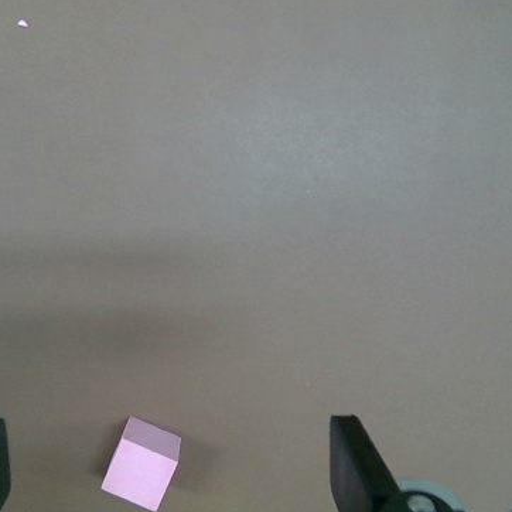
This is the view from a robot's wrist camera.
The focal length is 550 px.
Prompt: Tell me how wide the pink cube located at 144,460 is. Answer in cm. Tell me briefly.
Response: Somewhere near 6cm.

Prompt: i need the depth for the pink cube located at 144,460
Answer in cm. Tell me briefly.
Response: Depth: 56cm.

